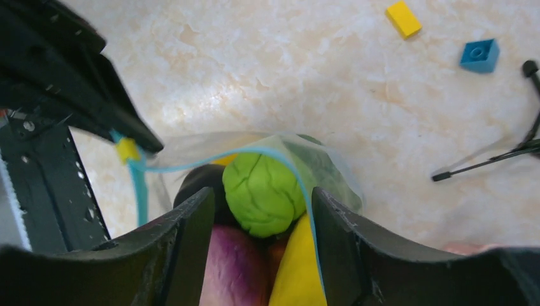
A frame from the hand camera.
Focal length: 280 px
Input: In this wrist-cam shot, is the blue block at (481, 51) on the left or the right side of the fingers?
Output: right
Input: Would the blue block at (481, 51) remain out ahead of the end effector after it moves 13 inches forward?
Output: no
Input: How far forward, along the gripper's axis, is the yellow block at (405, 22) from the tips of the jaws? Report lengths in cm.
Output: 30 centimetres
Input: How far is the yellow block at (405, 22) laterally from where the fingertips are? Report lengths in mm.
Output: right: 192 millimetres
